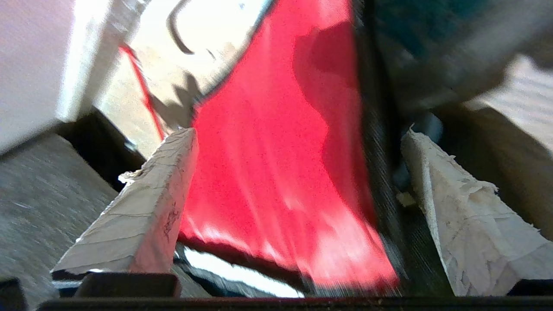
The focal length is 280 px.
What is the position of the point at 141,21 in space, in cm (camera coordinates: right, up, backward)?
(-16.6, 16.4, -33.6)

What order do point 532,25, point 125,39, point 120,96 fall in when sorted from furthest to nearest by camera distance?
point 120,96 > point 125,39 > point 532,25

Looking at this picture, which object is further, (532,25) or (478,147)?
(478,147)

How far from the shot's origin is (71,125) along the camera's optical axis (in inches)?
25.80

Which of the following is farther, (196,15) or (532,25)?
(196,15)

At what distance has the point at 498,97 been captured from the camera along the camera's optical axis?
204 millimetres

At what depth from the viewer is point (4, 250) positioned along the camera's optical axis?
0.509 meters

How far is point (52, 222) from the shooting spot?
558mm

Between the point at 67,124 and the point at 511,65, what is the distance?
0.794m

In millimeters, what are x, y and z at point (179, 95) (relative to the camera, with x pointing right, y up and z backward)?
(-143, 88, -402)

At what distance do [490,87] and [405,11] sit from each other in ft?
0.278

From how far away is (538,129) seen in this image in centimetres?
20.0

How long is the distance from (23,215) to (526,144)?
0.765m

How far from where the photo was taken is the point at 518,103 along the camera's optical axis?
198 mm

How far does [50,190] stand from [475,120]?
72.0cm

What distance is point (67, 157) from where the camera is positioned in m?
0.594

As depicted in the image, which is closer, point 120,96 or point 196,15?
point 196,15

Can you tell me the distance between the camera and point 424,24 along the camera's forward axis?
0.205 meters

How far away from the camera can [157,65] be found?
38.2 centimetres

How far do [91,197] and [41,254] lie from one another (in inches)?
5.27

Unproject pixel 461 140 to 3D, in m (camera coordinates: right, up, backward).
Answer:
(0.157, 0.013, -0.236)

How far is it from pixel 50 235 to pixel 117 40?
0.428m

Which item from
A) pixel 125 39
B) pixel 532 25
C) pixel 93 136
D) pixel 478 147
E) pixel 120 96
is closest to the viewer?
pixel 532 25
